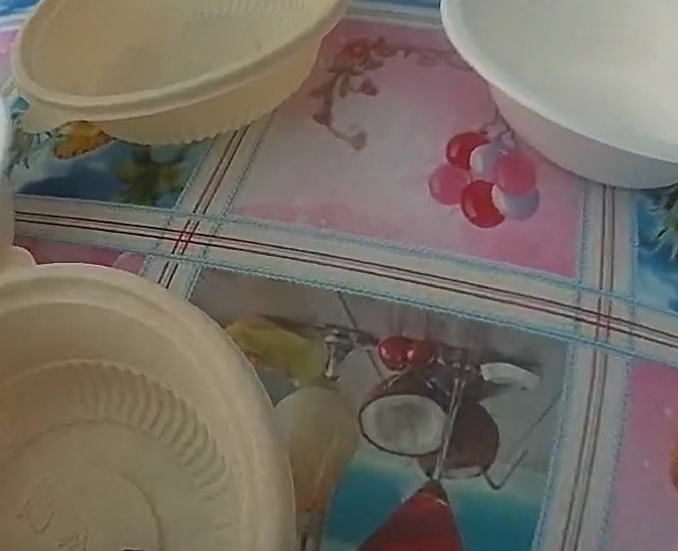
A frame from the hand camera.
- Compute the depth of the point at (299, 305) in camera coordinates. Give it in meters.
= 0.198
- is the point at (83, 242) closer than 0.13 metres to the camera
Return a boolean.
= false
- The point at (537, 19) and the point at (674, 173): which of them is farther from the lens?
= point at (537, 19)
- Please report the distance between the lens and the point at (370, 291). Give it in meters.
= 0.198
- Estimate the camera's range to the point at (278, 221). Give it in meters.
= 0.217
